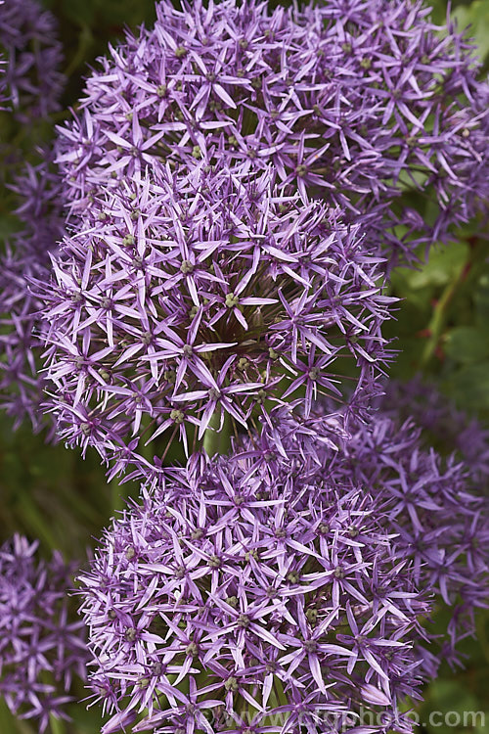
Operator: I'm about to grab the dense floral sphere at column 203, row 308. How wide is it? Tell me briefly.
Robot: Something like 10 centimetres.
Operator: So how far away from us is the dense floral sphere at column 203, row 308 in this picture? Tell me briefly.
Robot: Estimated at 36 centimetres.
